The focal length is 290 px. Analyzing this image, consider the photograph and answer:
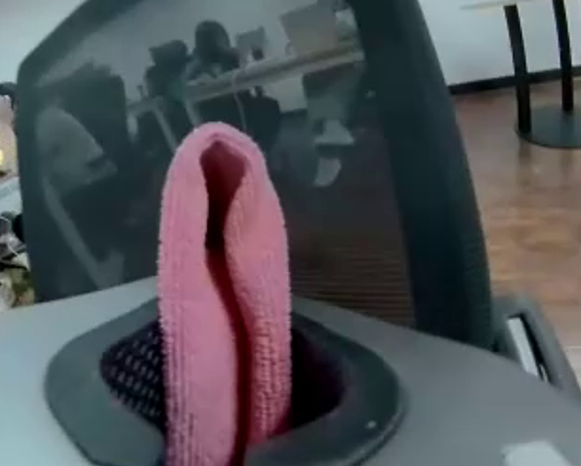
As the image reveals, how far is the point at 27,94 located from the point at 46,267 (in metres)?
0.238

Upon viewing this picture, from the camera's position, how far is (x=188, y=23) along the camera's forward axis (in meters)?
0.185

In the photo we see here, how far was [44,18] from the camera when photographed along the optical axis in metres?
1.700

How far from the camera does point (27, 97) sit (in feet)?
0.823

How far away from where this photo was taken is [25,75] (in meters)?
0.243

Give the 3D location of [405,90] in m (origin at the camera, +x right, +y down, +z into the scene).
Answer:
(0.069, -0.075, 0.147)

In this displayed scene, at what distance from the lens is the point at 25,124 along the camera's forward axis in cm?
26.1

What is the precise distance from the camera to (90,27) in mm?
207

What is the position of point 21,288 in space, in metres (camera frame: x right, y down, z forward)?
(-1.885, 0.574, 1.639)

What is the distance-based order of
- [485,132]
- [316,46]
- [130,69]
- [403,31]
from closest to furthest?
[403,31] → [316,46] → [130,69] → [485,132]

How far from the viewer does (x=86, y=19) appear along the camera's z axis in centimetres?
20.4

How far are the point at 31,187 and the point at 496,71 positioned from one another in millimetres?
2728

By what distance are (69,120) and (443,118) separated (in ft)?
1.163

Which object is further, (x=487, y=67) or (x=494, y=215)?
(x=487, y=67)

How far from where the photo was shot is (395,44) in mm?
138

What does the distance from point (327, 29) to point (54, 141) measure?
327 millimetres

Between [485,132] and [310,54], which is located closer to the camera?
[310,54]
